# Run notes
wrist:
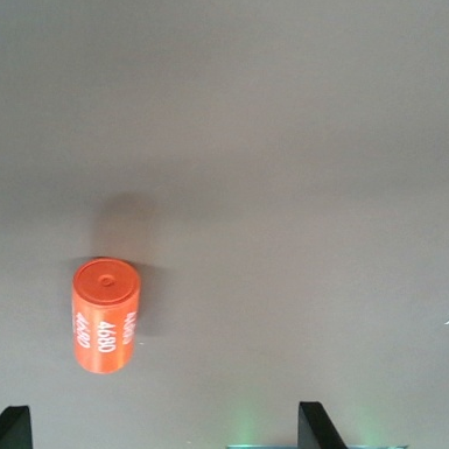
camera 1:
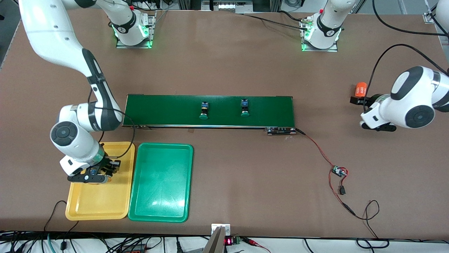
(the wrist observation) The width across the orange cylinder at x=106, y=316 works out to 4 centimeters.
